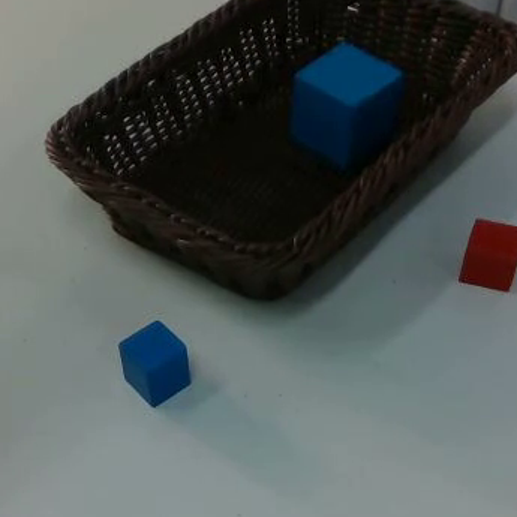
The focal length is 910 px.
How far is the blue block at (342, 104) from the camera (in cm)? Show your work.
Actual size ≈ 7.8 cm
Edge pixels: (293, 79), (394, 132)
Size in the image = √((394 − 293)² + (132 − 79)²) = 114 px
Depth = focal length × actual size ÷ size in the image = 910 × 7.8 ÷ 114 = 62.3 cm
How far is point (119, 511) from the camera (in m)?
0.46
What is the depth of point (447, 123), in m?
0.56
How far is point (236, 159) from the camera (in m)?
0.63
